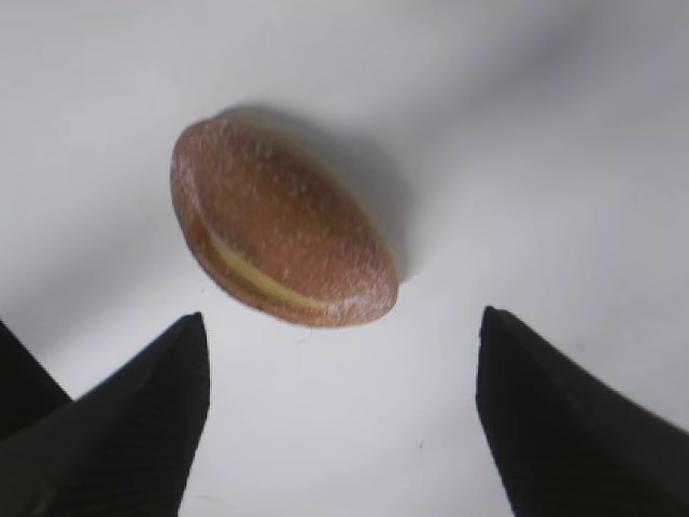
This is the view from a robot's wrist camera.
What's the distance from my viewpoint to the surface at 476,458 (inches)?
Approx. 11.2 inches.
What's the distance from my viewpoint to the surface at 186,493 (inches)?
Approx. 11.8 inches.
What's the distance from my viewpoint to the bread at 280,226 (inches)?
Approx. 7.3 inches.
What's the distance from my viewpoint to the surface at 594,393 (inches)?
Approx. 3.3 inches.
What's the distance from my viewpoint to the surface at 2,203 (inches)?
Approx. 10.4 inches.
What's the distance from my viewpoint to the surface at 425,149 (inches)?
Approx. 9.8 inches.
